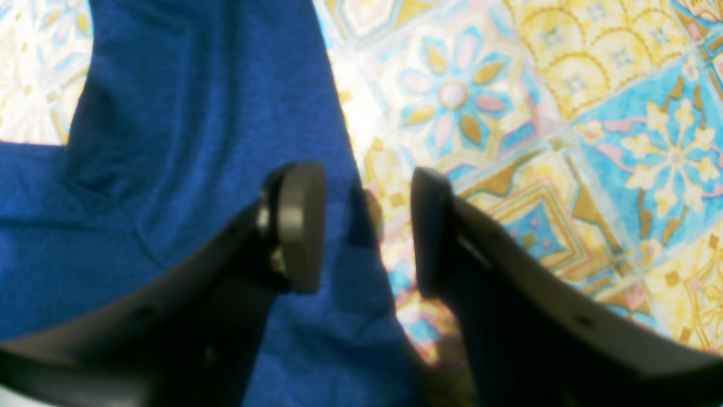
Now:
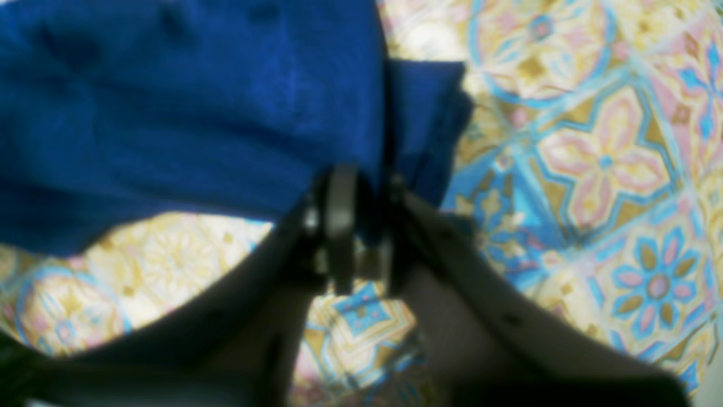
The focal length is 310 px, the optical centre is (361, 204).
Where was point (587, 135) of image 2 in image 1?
out of view
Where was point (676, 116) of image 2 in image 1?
out of view
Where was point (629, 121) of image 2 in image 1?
out of view
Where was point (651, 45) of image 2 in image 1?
out of view
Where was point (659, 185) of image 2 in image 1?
out of view
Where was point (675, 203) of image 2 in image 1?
out of view
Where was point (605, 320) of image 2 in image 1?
out of view
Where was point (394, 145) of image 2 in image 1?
out of view
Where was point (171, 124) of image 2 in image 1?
out of view
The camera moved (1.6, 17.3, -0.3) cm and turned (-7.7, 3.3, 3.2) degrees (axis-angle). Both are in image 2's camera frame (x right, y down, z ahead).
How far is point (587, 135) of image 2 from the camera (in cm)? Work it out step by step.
In image 1: out of view, so can't triangulate
Depth by eye ≈ 19.2 cm
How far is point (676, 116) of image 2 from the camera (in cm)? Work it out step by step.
In image 1: out of view, so can't triangulate
Depth by eye ≈ 19.1 cm
